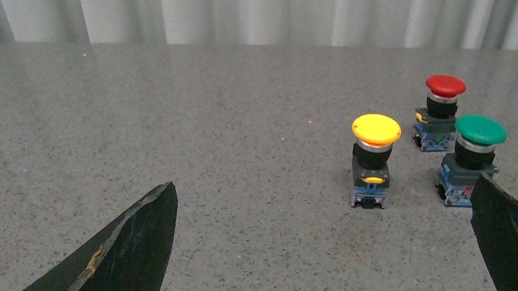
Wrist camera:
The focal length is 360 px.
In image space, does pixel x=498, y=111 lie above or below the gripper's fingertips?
above
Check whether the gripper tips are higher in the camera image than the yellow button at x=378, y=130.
no
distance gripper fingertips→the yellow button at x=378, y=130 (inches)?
7
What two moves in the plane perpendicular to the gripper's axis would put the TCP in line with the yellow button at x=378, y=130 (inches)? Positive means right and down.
(2, 3)
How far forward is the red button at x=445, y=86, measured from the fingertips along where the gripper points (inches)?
9
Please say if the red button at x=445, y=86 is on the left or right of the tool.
right
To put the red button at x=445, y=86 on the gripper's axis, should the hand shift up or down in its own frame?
down
